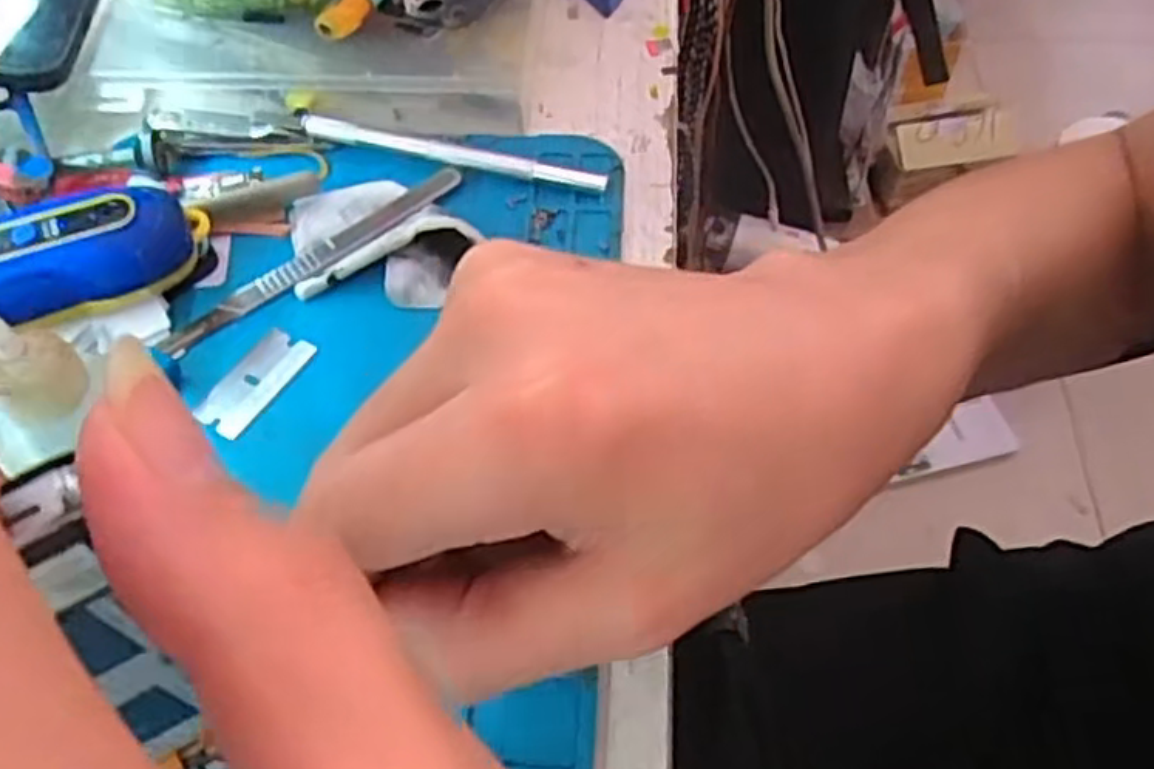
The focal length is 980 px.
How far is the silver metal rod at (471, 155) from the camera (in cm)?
35.7
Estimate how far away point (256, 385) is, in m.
0.31
